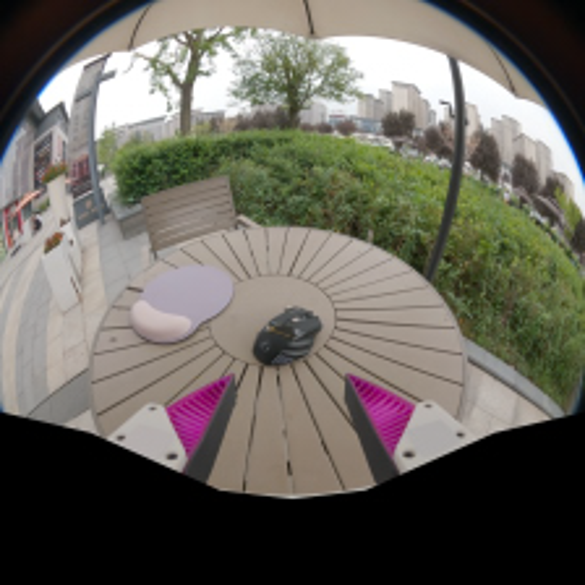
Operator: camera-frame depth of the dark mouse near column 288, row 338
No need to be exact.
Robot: 35 cm
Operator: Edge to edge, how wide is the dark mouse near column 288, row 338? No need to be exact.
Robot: 8 cm
